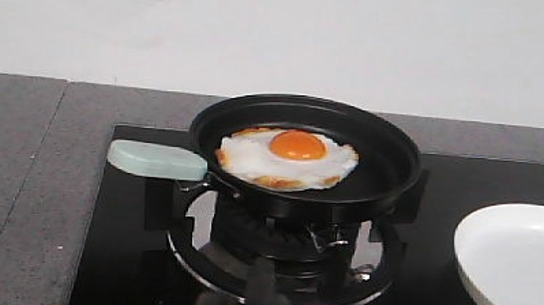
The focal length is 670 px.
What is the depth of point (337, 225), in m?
0.426
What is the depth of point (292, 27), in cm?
70.3
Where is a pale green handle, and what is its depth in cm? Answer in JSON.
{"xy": [143, 158], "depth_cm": 36.7}
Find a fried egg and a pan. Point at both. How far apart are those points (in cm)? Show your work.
Fried egg: pixel (277, 158), depth ≈ 47.3 cm
Pan: pixel (386, 172), depth ≈ 48.2 cm
Offset across the image ≈ 7.9 cm
Depth offset = 48.2 - 47.3 = 0.9 cm
Distance = sqrt(offset across the image^2 + depth offset^2) = sqrt(7.9^2 + 0.9^2) = 8.0 cm
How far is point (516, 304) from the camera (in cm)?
47.8
